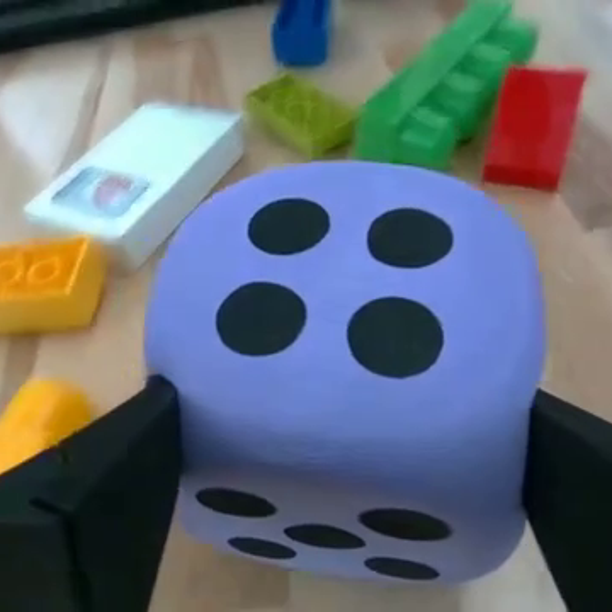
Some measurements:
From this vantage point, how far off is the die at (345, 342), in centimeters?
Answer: 9.3 cm
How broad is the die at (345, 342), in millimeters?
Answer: 69 mm
